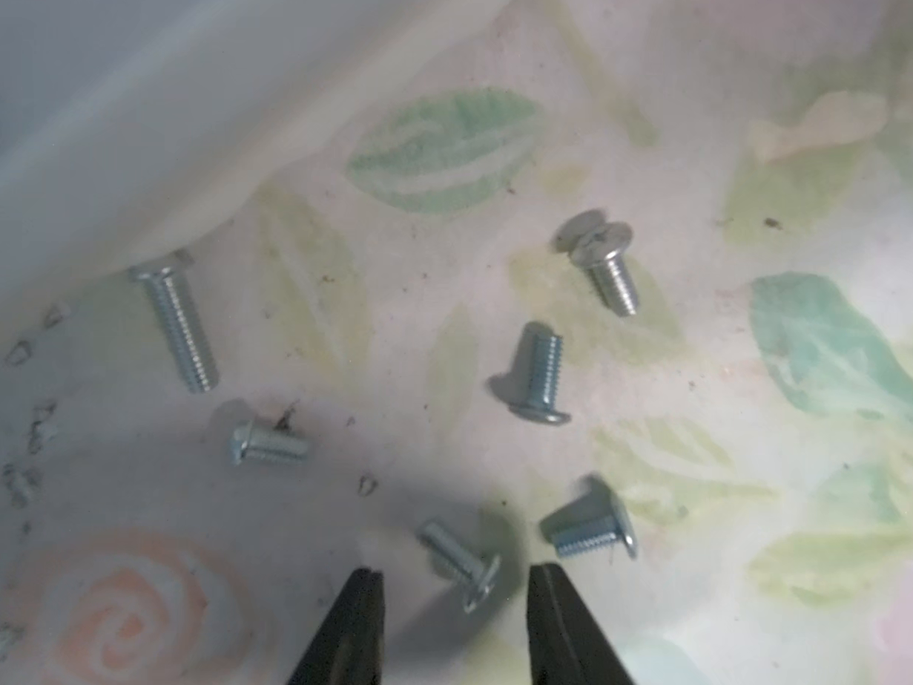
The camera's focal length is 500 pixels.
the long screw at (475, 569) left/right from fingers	Right 0.4 centimetres.
